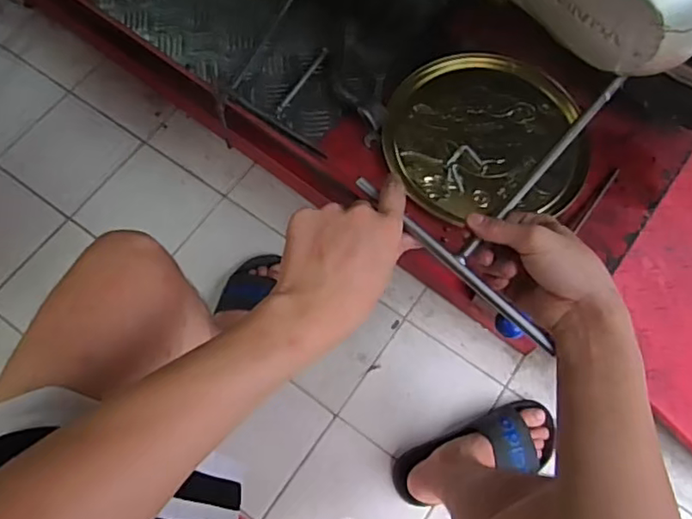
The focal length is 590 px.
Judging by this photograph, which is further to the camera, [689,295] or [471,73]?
[689,295]

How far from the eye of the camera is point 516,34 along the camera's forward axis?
790 mm

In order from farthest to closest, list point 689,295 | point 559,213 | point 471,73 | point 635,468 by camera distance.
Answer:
point 689,295 > point 471,73 > point 559,213 > point 635,468

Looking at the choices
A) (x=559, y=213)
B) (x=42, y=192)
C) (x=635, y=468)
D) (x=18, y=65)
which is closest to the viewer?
(x=635, y=468)

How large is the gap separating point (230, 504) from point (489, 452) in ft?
1.461

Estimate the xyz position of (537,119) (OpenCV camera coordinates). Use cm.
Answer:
(24.9, -18.1, 77.3)

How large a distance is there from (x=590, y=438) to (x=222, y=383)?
0.795 feet

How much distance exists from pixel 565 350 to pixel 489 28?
0.539 m

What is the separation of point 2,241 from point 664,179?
41.93 inches

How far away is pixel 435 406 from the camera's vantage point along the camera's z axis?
94.9 centimetres

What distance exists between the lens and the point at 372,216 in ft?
1.376

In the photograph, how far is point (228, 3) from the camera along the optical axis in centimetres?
86.2

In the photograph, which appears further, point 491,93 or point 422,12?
point 422,12

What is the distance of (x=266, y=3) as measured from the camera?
85.2 cm

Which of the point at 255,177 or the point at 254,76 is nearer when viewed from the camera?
the point at 254,76

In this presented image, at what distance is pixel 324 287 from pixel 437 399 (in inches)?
24.02

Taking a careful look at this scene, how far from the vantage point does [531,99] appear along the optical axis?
0.789 m

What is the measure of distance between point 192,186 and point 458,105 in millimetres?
537

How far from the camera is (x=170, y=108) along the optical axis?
3.804 ft

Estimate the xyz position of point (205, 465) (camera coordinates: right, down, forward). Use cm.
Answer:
(-12.5, 18.4, 53.1)

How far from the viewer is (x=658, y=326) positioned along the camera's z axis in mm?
890

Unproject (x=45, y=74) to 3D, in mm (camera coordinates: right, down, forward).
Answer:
(-600, -369, 1186)

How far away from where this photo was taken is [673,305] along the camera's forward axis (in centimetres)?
89.8
